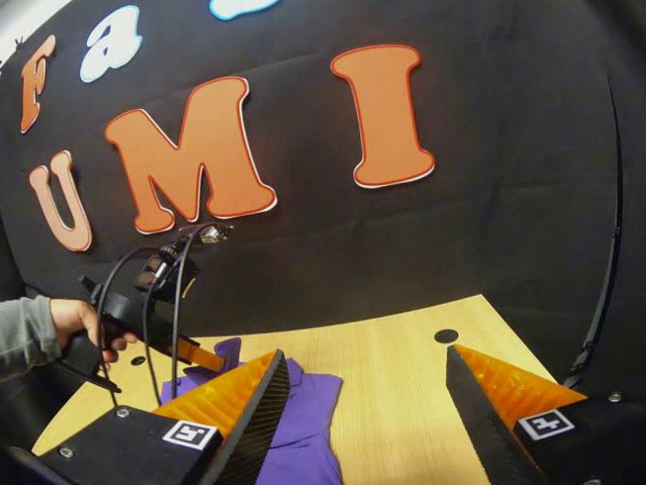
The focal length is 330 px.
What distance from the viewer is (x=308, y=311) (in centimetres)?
77.3

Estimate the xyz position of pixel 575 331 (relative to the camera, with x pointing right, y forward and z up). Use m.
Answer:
(0.725, 0.682, -0.321)

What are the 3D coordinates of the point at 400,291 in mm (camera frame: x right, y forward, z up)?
(182, 736, -135)

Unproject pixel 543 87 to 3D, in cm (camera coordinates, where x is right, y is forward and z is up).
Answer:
(44.1, 45.1, 34.9)

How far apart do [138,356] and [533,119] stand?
1.225 m

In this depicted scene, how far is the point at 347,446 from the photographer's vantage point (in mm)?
411

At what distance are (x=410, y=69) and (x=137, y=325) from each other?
61.9cm

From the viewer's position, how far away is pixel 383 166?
0.565 m

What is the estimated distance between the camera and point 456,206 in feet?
1.980

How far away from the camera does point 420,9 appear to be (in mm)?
414

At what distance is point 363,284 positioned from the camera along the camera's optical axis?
0.721 meters

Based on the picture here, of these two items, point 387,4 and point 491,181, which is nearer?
point 387,4

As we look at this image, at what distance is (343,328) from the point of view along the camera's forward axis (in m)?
0.781

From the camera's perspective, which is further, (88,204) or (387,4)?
(88,204)

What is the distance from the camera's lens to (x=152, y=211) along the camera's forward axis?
62.2 cm

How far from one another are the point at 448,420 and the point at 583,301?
571mm

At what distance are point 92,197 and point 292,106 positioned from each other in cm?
55.0

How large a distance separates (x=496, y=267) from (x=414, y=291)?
211mm

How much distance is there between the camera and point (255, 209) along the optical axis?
609mm

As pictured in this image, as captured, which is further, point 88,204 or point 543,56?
point 88,204

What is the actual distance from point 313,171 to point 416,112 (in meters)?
0.231
